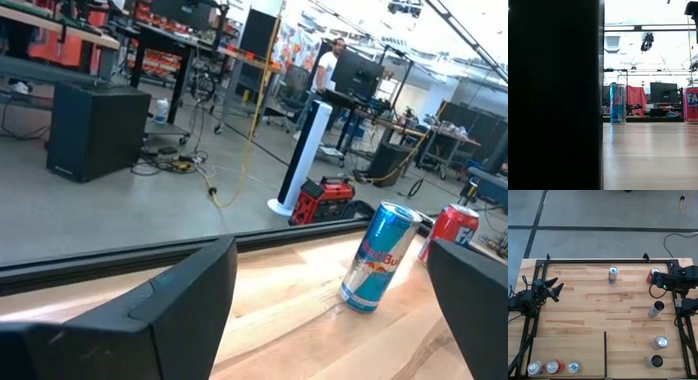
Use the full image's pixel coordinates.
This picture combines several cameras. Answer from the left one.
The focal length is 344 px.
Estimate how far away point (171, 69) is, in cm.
370.7
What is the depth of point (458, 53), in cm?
462.7
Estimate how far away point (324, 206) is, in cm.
236.8
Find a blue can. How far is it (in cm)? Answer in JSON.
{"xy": [378, 259], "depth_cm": 39.2}
